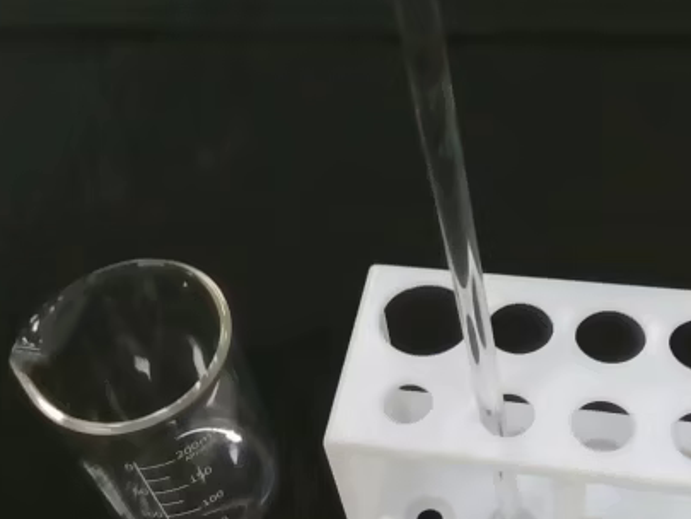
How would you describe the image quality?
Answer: Slightly soft, with a dark background
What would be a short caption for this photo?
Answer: Lab equipment on a dark surface
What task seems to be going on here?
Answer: Handling laboratory glassware
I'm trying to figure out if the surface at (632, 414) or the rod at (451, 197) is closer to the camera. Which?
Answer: The rod at (451, 197).
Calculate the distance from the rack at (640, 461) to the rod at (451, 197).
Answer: Approx. 10.6 cm.
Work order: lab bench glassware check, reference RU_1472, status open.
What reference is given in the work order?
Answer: The work order reference is RU_1472.
